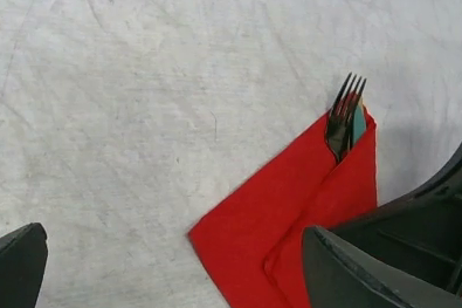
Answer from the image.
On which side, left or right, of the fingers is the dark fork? Right
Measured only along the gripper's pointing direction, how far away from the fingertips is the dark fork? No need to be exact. 0.19 m
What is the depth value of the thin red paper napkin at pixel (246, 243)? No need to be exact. 0.30 m
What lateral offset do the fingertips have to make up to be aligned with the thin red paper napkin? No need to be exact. Right by 0.04 m
